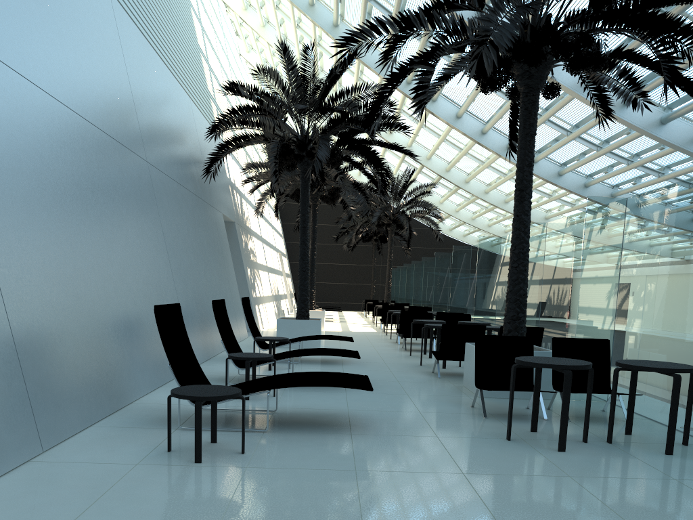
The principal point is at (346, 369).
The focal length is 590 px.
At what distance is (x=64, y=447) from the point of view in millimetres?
4813

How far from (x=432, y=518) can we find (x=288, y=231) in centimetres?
3571

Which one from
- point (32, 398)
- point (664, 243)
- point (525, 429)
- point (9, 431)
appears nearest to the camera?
point (9, 431)

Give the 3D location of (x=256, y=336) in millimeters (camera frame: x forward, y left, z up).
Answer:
(10905, 1657, 610)

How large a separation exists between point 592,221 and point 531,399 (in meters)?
2.48

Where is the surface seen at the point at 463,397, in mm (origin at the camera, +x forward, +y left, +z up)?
(7838, -1560, -362)

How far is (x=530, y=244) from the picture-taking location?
10.4m

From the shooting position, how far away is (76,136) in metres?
6.49

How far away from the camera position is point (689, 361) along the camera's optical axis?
6097mm

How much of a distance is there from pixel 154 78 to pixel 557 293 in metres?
8.07

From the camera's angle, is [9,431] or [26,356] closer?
[9,431]

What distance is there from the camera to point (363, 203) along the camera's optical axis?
18.6 meters

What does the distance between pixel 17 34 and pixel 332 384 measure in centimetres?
442

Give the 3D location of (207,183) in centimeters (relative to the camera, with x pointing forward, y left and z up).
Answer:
(1398, 330, 441)

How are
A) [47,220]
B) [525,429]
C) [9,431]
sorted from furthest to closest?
[525,429] → [47,220] → [9,431]

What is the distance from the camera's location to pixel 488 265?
13226 millimetres

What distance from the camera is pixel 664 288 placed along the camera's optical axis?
661 cm

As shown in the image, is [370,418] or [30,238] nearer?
[30,238]

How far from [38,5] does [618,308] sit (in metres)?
7.52

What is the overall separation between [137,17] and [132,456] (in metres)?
9.04

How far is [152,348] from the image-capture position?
305 inches

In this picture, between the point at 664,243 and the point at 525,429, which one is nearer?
the point at 525,429

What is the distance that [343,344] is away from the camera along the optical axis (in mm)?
14628
